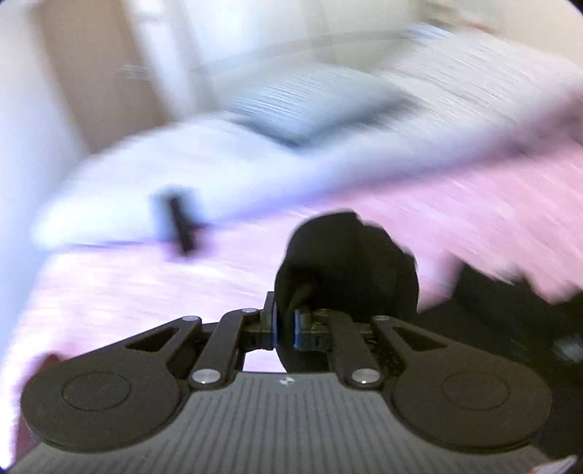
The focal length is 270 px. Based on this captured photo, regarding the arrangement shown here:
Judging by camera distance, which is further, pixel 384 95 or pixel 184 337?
pixel 384 95

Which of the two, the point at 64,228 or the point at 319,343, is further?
the point at 64,228

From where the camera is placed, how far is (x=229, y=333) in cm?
8.6

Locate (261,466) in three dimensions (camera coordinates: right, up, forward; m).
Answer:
(-0.005, -0.039, 0.036)

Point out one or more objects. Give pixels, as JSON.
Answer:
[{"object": "black jacket", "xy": [345, 262]}]

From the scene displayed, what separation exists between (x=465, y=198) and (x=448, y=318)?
315mm

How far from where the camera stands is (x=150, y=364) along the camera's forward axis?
0.202 ft

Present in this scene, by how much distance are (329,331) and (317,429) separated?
0.052 m

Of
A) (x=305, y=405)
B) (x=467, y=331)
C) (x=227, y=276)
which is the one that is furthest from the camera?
(x=227, y=276)

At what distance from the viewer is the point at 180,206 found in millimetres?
519

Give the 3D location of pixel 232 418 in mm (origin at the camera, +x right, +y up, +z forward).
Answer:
(-13, -37, 48)

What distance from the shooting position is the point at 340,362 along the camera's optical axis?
0.224ft

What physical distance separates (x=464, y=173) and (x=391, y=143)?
0.219 m

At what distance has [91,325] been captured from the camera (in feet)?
1.490

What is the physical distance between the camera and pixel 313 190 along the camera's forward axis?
554mm

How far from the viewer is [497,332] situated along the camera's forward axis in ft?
0.878

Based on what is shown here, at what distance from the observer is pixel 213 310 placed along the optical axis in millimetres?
440

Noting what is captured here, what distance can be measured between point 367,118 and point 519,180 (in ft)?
1.403
